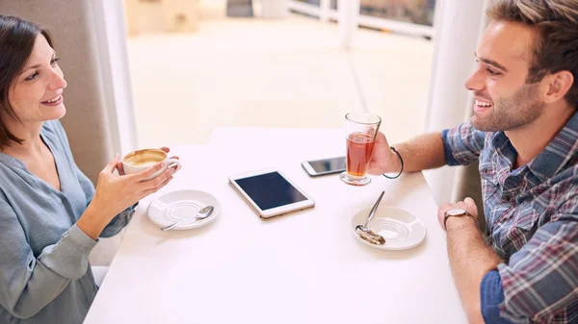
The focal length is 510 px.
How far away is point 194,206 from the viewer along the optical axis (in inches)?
48.5

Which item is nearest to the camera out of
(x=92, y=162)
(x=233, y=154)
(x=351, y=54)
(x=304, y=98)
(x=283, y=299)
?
(x=283, y=299)

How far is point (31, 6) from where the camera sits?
5.55ft

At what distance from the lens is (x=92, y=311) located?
36.1 inches

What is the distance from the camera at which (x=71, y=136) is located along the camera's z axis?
189 cm

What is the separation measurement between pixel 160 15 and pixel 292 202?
5.08 m

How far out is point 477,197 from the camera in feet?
5.68

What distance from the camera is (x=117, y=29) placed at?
77.8 inches

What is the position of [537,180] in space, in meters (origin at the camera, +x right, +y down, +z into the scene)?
(0.52, 0.04, 1.07)

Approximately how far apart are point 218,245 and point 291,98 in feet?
9.69

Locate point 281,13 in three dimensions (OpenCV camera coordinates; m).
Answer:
(-0.09, -1.91, 6.57)

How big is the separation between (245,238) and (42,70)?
24.6 inches

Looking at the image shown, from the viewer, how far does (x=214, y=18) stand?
6.53 m

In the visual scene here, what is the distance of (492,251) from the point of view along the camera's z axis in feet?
3.43

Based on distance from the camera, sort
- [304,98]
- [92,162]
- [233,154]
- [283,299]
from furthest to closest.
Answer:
[304,98] → [92,162] → [233,154] → [283,299]

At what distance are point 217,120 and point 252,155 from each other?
2080mm

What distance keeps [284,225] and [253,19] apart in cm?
578

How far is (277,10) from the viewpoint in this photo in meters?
6.54

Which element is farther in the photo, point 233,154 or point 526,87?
point 233,154

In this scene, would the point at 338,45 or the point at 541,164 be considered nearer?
the point at 541,164

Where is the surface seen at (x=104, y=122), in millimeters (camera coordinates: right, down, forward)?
(-686, -147, 1900)

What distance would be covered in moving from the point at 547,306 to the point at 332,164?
2.35 ft

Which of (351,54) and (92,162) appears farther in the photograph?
(351,54)
